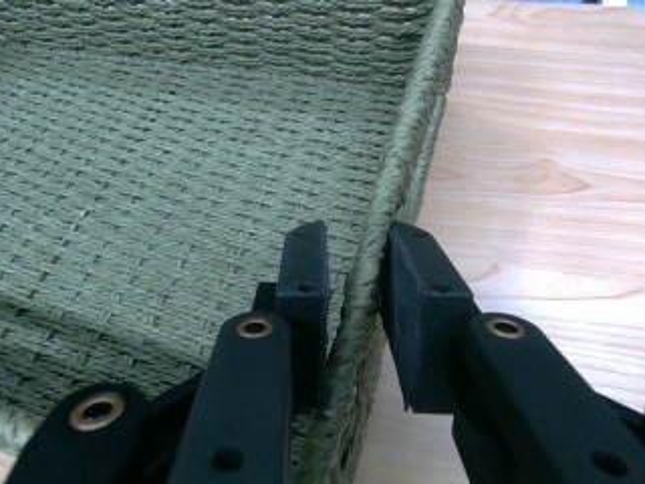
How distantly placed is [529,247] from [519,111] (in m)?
0.102

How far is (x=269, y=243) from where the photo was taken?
22.8 centimetres

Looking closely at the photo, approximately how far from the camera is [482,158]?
26.1 cm

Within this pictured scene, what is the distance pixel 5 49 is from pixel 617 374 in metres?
0.460

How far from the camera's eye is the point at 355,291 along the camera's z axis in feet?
0.310

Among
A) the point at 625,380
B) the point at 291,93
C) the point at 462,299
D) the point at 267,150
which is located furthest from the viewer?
the point at 291,93

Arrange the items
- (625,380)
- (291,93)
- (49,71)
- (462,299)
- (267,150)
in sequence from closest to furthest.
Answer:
(462,299), (625,380), (267,150), (291,93), (49,71)

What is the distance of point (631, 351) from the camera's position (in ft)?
0.640

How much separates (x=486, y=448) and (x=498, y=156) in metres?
0.226

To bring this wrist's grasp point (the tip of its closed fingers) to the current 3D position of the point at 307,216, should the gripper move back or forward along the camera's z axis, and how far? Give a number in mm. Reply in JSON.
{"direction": "forward", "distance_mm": 123}

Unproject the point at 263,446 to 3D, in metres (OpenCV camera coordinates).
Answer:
(-0.007, 0.023, 0.050)

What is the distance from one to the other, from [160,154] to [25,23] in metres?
0.180

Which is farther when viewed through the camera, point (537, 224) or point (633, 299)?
point (537, 224)

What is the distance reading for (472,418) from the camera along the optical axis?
70 millimetres

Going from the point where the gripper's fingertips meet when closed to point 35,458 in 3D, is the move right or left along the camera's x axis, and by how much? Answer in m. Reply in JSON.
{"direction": "left", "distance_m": 0.039}

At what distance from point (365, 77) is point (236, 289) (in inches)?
6.33

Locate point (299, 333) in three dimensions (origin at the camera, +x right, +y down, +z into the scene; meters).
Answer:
(-0.004, 0.016, 0.078)

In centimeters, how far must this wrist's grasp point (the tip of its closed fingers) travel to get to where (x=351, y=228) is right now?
11.7

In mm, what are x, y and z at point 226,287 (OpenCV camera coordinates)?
(-47, 22, 216)

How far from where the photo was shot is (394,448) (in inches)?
7.10

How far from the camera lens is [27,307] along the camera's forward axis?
8.39 inches

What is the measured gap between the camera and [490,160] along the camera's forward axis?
0.260 m

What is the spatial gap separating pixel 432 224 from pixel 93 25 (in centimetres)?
27.6

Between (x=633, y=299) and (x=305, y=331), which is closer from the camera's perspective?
(x=305, y=331)

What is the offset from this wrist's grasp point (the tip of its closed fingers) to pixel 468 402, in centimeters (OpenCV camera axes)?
(1.8, 2.0, -4.1)

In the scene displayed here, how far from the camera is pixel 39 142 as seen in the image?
0.281 meters

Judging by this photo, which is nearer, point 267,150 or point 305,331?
point 305,331
